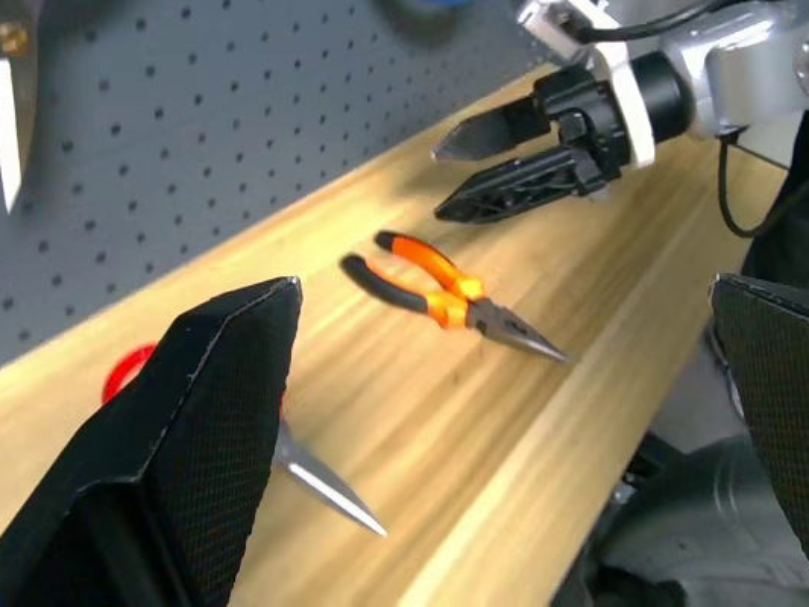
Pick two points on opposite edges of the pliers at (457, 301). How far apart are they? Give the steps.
Physical size ≈ 3.7 cm
Edge pixels: (446, 328), (469, 276)
Apparent size = √((469 − 446)² + (328 − 276)²) = 57 px
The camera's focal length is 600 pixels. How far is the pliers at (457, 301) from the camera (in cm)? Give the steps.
Depth = focal length × physical size / apparent size = 600 × 3.7 / 57 = 38.9 cm
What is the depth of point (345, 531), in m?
0.28
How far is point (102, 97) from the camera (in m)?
0.28
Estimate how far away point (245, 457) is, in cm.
7.7
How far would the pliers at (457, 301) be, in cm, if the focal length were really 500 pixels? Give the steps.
Depth = focal length × physical size / apparent size = 500 × 3.7 / 57 = 32.5 cm
